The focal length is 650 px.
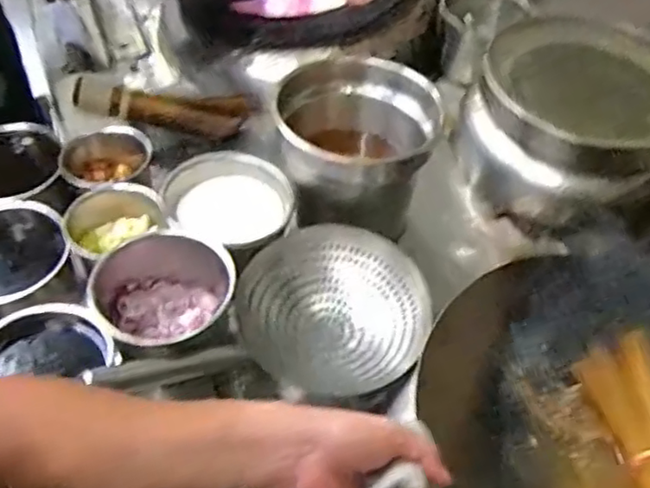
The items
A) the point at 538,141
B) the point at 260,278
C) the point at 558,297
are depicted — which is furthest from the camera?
the point at 538,141

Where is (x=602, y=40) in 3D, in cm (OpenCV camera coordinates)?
(46.5, -34.2, 110.5)

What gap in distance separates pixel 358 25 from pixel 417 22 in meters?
0.129

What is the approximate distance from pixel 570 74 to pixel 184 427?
38.81 inches

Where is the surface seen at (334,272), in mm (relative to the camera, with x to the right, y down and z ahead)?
(12, 39, 896)

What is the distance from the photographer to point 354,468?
1.583 ft

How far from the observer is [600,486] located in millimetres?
665

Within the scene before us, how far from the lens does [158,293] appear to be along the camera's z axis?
85.3 centimetres

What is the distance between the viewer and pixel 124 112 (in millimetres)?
1088

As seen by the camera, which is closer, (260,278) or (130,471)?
(130,471)

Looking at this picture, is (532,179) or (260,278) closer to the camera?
(260,278)

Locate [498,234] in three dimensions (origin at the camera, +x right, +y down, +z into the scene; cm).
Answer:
(28.9, -1.7, 109.3)

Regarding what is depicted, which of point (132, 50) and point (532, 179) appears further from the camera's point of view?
point (132, 50)

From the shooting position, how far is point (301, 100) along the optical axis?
100.2cm

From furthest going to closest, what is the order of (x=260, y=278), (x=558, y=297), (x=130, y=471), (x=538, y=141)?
(x=538, y=141)
(x=260, y=278)
(x=558, y=297)
(x=130, y=471)

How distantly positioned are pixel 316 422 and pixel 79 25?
1.098m

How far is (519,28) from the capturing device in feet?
3.808

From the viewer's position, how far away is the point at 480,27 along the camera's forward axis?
1.347 m

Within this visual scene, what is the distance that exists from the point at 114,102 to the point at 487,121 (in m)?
0.628

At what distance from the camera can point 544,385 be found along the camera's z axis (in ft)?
2.386

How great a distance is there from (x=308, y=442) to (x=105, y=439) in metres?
0.142

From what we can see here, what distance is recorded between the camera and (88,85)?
106.9 cm

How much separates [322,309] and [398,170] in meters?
0.211
